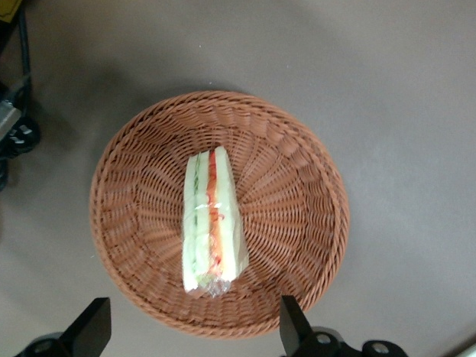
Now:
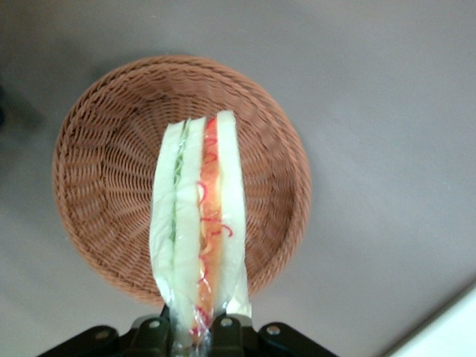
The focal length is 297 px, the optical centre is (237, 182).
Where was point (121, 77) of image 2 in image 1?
[169, 109]
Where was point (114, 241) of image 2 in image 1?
[143, 265]
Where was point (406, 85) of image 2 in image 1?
[444, 131]
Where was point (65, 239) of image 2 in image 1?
[91, 257]
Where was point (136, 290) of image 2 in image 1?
[162, 317]
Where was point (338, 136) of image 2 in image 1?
[374, 175]
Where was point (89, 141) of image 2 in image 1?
[127, 165]
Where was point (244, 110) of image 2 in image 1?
[286, 147]
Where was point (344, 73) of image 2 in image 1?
[384, 115]
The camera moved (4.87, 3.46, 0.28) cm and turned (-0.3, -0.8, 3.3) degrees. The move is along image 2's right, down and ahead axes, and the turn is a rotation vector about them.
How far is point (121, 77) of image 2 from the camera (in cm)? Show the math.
In image 1: (169, 109)
Lens distortion: small
Without the rotation = (169, 109) rotated by (0.3, 0.8, -3.3) degrees = (169, 111)
Shift in x = 169 − 121 = 48 px
Pixels from centre = 169 − 237 = -68 px
Depth = (focal length × move right − pixels from centre × move ahead) / shift = (297 × 4.87 − (-68) × 0.28) / 48 = (1446.39 − (-19.04)) / 48 = 1465.43 / 48 = 30.5 cm
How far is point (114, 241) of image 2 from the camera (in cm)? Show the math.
In image 1: (143, 265)
Lens distortion: small
Without the rotation = (143, 265) rotated by (0.3, 0.8, -3.3) degrees = (153, 268)
Shift in x = 153 − 114 = 39 px
Pixels from centre = 153 − 237 = -84 px
Depth = (focal length × move right − pixels from centre × move ahead) / shift = (297 × 4.87 − (-84) × 0.28) / 39 = (1446.39 − (-23.52)) / 39 = 1469.91 / 39 = 37.7 cm
